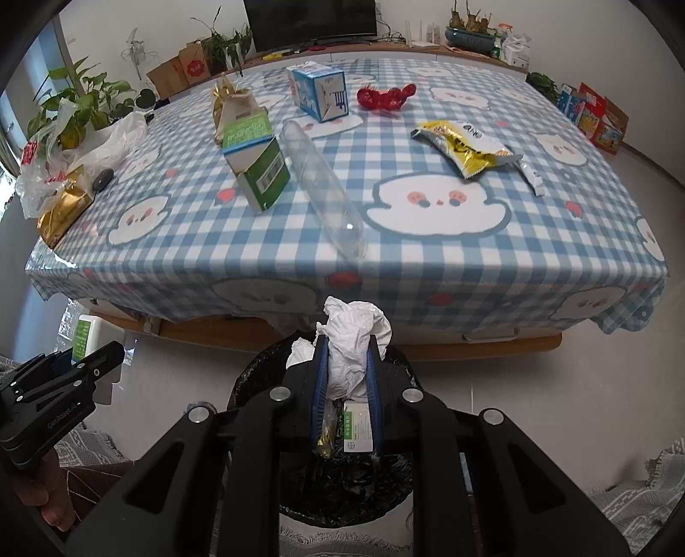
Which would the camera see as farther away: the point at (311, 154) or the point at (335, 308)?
point at (311, 154)

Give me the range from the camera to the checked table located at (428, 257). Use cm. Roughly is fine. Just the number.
18

